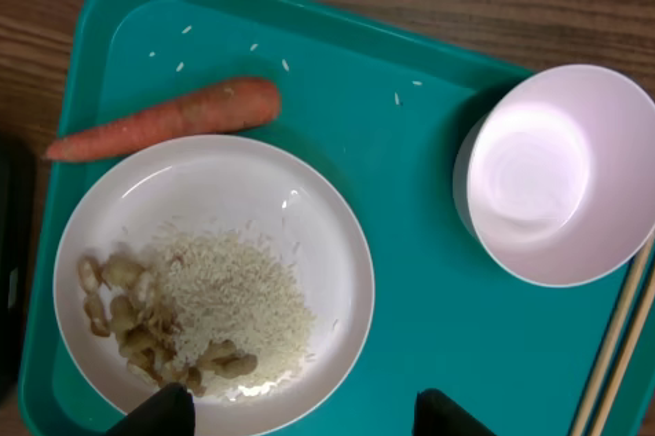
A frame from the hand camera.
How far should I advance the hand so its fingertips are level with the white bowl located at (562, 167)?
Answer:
8.2 in
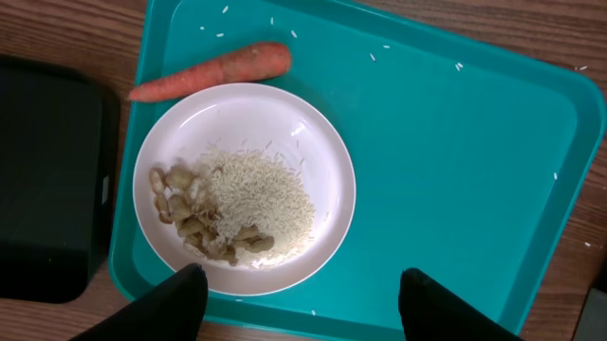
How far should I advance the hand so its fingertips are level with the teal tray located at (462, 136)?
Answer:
8.0 in
